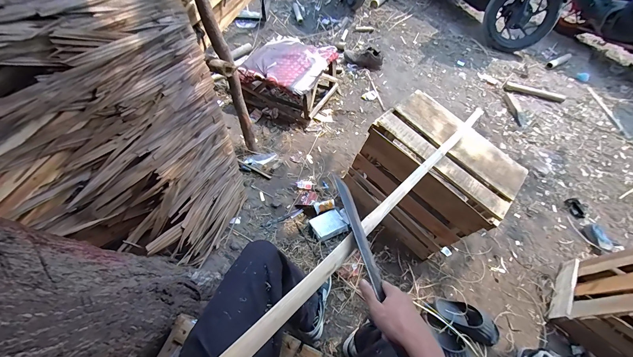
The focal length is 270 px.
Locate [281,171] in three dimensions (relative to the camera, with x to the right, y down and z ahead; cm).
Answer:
(-17.5, -3.5, 135.1)

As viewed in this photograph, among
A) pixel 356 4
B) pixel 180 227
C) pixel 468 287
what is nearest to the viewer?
pixel 180 227

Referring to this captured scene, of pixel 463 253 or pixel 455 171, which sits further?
pixel 463 253

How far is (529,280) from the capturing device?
115.9cm

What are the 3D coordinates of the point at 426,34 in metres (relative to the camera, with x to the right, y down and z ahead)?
(0.845, -1.106, 2.079)

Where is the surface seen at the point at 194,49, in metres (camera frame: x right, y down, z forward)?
(-0.395, -0.417, 0.875)

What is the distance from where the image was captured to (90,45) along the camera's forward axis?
0.641 meters

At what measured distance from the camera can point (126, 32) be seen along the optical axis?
2.289ft

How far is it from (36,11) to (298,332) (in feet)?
3.374

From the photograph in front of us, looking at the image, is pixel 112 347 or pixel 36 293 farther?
pixel 112 347

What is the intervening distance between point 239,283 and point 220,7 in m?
0.996

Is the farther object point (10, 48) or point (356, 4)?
point (356, 4)

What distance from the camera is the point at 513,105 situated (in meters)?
1.732

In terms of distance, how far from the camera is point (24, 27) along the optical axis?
561 millimetres

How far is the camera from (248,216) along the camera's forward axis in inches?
45.78

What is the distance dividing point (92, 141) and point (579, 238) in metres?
1.964

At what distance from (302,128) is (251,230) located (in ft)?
2.278

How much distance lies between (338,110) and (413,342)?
1.470m

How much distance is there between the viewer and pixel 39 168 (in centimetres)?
62.5

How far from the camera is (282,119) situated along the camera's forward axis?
159.3 centimetres

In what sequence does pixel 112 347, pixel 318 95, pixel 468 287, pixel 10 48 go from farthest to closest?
pixel 318 95 > pixel 468 287 > pixel 10 48 > pixel 112 347

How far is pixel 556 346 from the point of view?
1.024 metres

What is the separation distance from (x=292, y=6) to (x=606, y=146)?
2.341 metres
